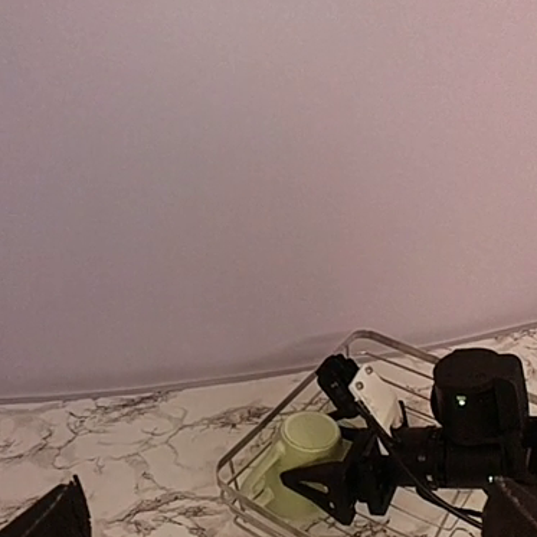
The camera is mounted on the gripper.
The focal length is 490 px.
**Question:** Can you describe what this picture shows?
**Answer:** A black robot arm with a gripper reaches over a wire rack holding a pale green cup, on a white marble-patterned surface in front of a plain, pale backdrop.

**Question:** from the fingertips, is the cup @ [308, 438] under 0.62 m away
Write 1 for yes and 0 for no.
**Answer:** 1

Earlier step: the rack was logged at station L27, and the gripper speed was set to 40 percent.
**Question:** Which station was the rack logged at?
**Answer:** The rack was logged at station L27.

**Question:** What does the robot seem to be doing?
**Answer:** Handling a cup at a wire rack

